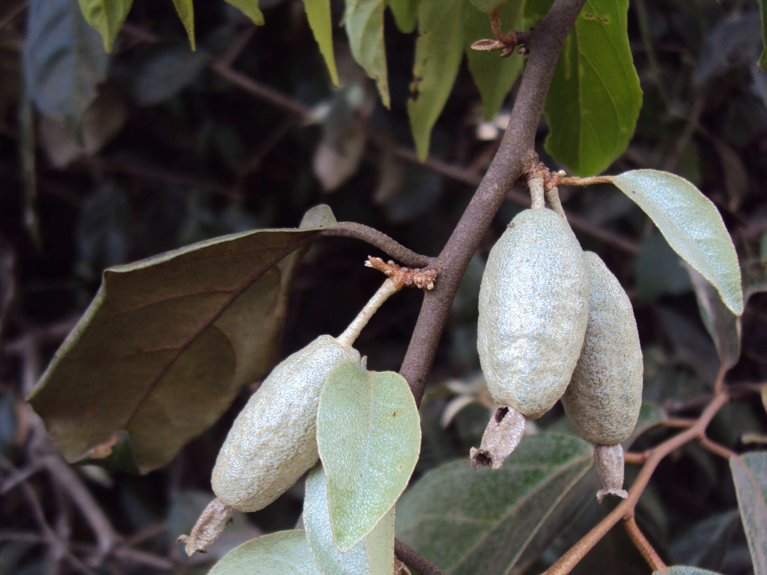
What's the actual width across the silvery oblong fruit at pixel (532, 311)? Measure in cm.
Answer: 0.9cm
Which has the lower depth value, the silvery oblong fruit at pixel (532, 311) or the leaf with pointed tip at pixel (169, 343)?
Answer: The silvery oblong fruit
